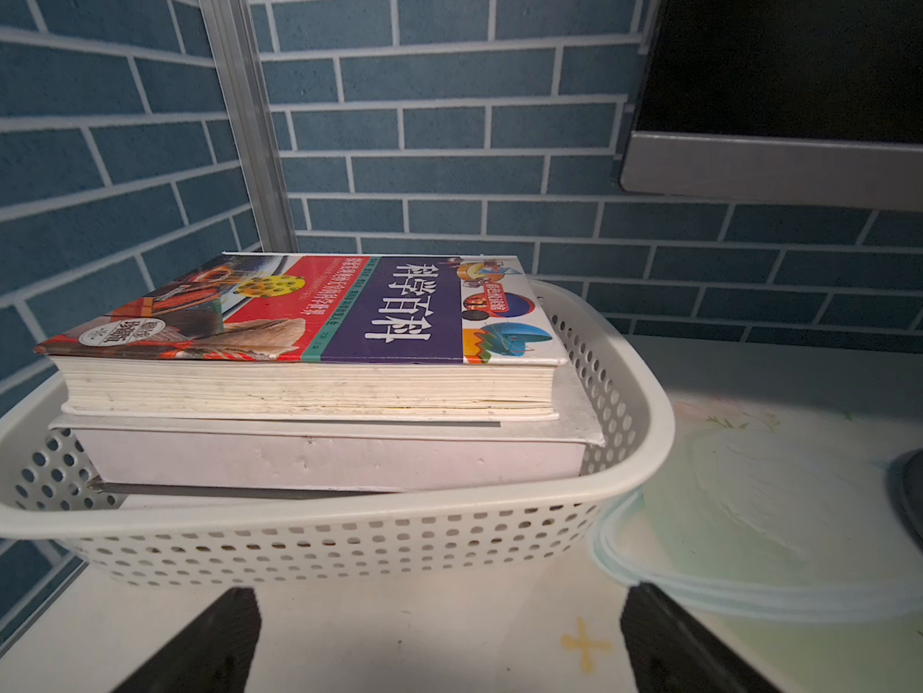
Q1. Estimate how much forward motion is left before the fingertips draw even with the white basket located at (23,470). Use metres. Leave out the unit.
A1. 0.094

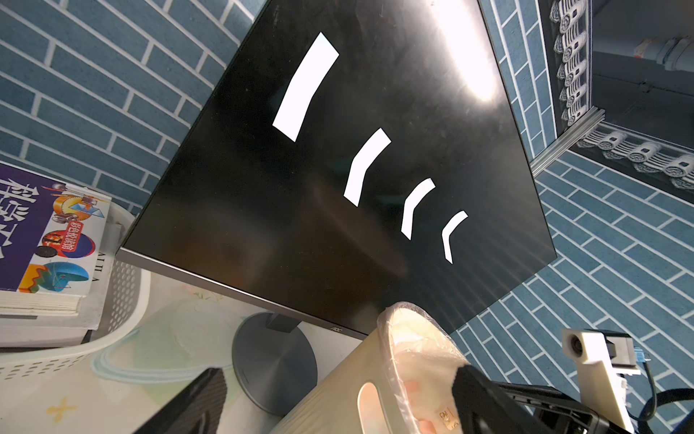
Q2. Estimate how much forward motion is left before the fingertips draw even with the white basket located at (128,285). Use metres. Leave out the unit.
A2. 0.213

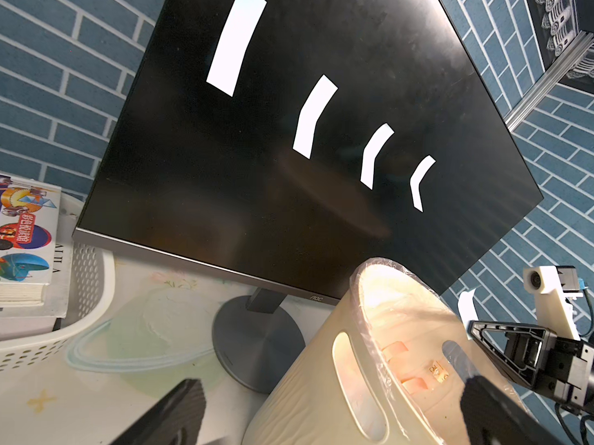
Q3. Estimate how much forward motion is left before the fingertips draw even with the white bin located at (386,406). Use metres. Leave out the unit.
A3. 0.072

